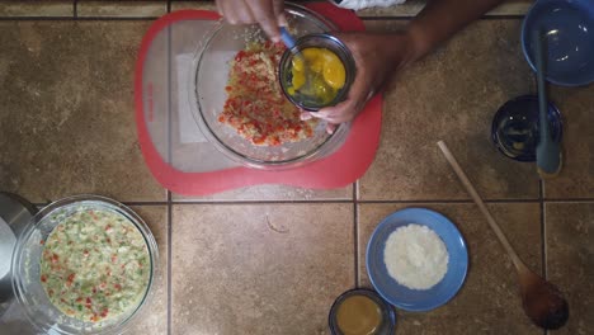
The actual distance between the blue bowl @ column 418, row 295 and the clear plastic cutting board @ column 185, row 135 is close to 1.5 ft.
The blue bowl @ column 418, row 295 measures 0.5 ft across.
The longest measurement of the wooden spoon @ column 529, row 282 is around 1.1 ft.
